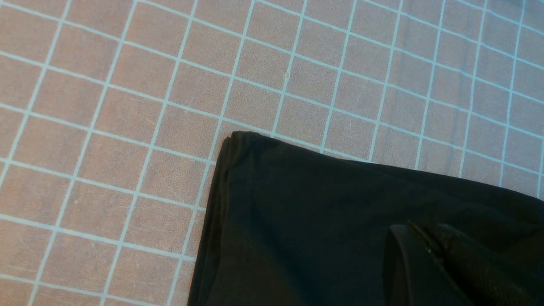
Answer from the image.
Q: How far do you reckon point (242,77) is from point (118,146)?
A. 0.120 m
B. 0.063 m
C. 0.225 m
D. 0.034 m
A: A. 0.120 m
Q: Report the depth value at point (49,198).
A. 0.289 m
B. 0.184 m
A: A. 0.289 m
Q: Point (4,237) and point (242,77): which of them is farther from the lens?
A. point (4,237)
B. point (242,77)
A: B. point (242,77)
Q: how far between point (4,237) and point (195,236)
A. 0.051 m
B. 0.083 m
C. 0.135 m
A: C. 0.135 m
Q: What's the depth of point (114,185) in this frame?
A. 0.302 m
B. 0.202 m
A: A. 0.302 m
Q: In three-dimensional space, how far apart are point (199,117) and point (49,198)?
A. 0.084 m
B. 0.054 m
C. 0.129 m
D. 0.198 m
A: C. 0.129 m
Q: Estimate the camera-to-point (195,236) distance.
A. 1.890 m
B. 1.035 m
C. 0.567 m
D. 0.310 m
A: D. 0.310 m
